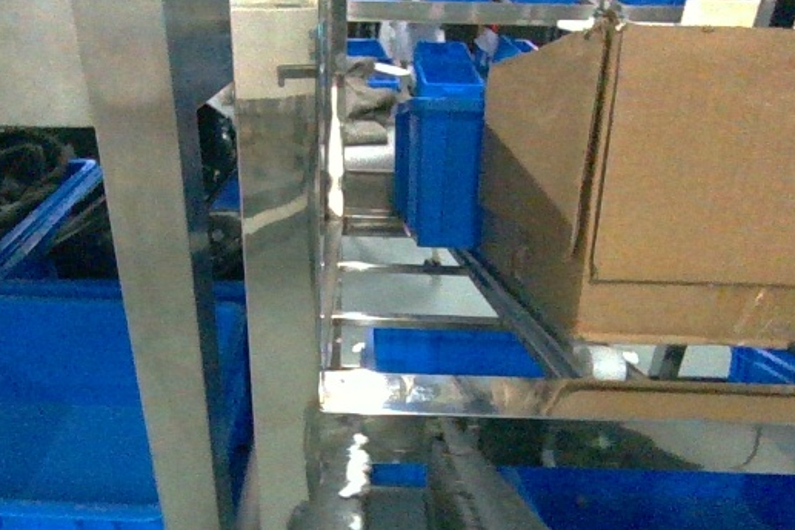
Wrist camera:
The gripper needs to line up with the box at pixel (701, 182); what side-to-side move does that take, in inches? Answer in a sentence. The horizontal offset in the image from the tool tip to the box at pixel (701, 182) is 8.1 inches to the right.
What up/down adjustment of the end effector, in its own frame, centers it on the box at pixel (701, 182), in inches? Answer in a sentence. The up/down offset of the box at pixel (701, 182) from the tool axis, in the end effector's frame, is 2.2 inches down.
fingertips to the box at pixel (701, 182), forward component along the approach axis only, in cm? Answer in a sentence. Only counting the approach direction, the box at pixel (701, 182) is forward of the fingertip plane by 27.9 centimeters.
